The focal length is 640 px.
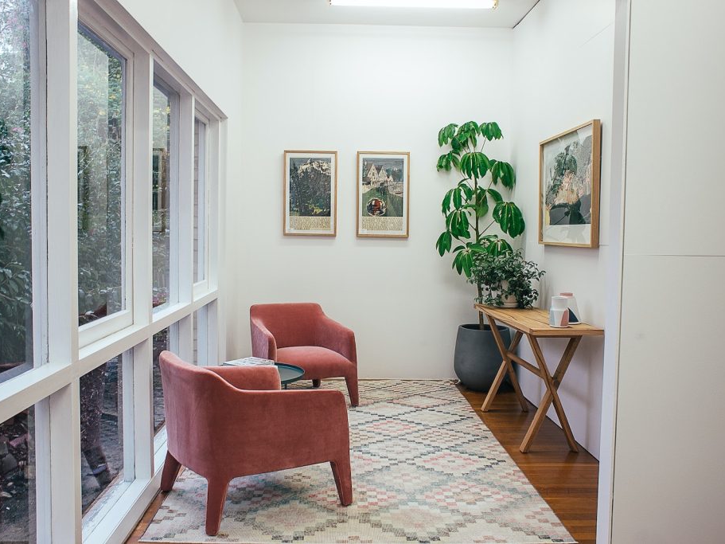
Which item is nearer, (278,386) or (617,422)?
(617,422)

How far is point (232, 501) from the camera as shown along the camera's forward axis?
122 inches

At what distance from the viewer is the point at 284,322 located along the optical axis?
17.0 feet

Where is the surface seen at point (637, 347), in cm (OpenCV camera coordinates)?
(103, 28, 243)

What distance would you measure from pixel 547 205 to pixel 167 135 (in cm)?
275

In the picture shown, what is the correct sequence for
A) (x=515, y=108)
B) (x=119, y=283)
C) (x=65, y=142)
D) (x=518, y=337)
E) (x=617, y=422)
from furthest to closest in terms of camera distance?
(x=515, y=108)
(x=518, y=337)
(x=119, y=283)
(x=617, y=422)
(x=65, y=142)

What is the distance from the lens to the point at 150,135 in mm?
3028

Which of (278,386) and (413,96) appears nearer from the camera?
(278,386)

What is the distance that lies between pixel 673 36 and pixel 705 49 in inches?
4.9

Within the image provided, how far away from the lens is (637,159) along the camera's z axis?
2.41m

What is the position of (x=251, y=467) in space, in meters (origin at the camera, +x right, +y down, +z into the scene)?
(-0.49, 0.85, 2.78)

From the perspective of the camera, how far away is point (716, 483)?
244 centimetres

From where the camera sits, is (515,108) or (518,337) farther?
(515,108)

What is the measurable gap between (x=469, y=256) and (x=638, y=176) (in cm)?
295

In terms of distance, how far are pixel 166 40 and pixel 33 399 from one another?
192cm

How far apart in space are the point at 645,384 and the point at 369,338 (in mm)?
3566

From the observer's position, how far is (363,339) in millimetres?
5857

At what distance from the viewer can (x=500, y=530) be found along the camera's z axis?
9.39ft

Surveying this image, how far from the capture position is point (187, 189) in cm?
392

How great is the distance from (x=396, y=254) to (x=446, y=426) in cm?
186

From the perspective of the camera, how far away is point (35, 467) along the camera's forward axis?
2.09 meters

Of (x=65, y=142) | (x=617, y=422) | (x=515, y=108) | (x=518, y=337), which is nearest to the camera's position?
(x=65, y=142)

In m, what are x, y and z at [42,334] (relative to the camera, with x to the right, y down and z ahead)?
(-1.06, 0.21, 2.10)
